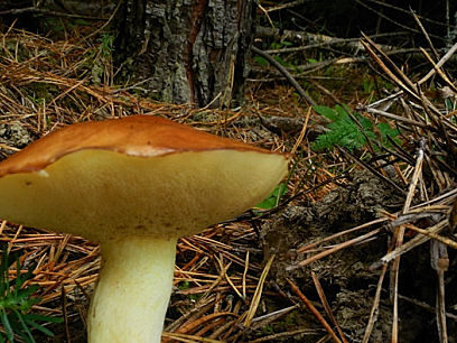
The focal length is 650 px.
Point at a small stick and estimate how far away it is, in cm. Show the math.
Location: (285, 74)
Edges: (252, 46), (315, 104)
Size in pixels = √((315 - 252)² + (104 - 46)²) = 86 px
True size ≈ 7.0 cm
Depth = focal length · true size / size in pixels = 650 · 7.0 / 86 = 52.9 cm
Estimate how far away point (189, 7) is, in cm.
42.3
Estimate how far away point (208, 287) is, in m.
0.294
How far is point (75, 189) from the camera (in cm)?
19.5
